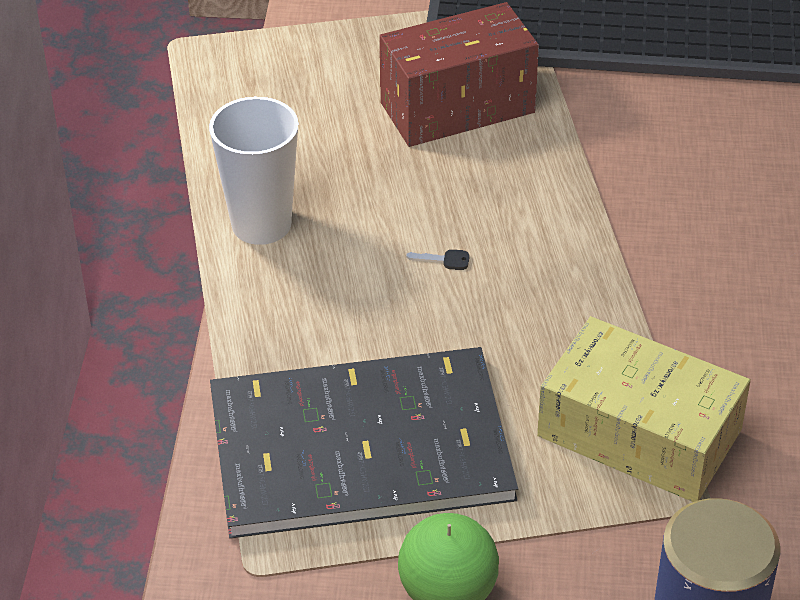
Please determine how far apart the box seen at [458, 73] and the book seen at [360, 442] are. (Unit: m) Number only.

0.4

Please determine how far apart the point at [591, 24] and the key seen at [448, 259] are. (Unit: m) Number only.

0.3

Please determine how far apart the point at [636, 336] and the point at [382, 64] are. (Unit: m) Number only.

0.4

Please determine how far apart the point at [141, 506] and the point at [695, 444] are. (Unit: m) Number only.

1.2

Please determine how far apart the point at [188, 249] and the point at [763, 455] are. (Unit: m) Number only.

1.4

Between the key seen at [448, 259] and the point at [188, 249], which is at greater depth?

point at [188, 249]

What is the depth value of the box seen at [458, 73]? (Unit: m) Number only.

1.6

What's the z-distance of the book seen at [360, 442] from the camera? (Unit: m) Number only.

1.4

